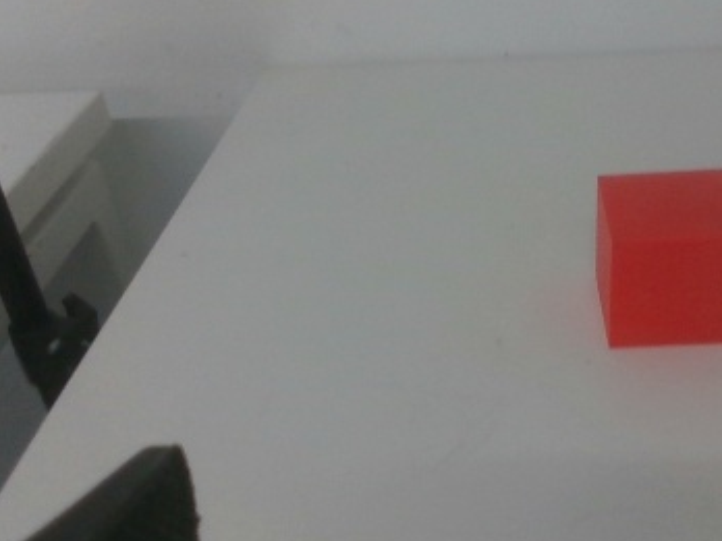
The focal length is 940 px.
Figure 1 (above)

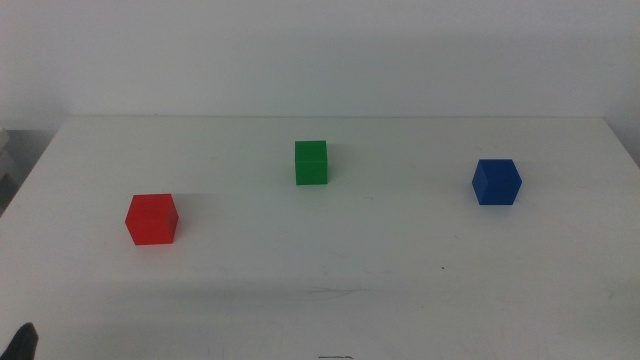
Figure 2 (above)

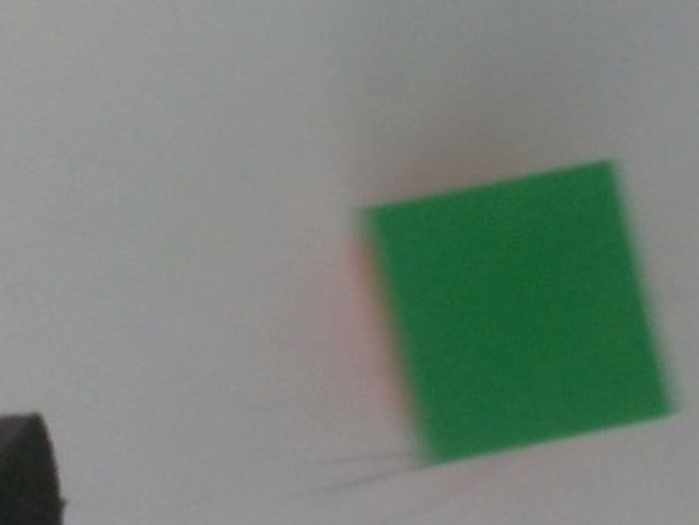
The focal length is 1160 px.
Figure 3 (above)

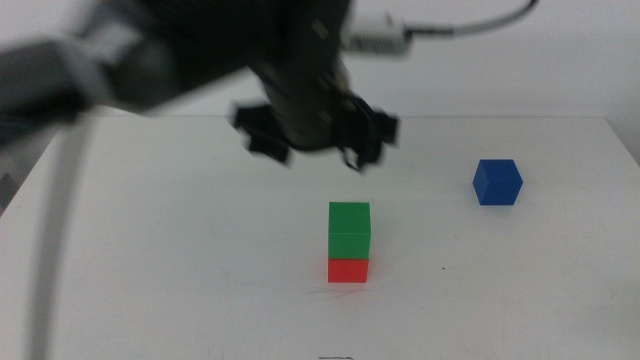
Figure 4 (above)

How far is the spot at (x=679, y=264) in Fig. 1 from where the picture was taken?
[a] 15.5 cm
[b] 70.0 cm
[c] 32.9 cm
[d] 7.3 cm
[c]
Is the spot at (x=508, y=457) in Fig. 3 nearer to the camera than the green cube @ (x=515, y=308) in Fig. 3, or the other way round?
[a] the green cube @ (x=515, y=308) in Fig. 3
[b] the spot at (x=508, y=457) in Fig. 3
[a]
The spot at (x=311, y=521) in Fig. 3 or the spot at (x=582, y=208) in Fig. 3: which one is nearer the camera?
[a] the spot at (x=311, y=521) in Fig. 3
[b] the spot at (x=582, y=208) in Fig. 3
[b]
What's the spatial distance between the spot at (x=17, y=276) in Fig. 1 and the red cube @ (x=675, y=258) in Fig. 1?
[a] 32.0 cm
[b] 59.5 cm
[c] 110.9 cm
[a]
